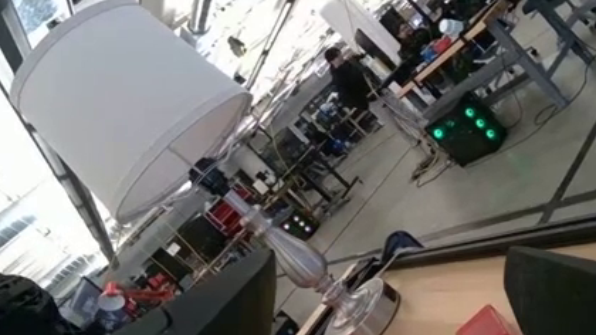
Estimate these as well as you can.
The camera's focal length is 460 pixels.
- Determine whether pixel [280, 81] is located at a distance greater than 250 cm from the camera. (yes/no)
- Yes
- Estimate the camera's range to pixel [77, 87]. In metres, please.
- 0.588 m
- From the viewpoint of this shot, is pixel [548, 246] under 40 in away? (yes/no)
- Yes
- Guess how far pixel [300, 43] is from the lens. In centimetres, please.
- 490.7 cm
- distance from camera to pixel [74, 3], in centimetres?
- 266.3 cm
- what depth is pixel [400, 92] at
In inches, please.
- 129.5 in
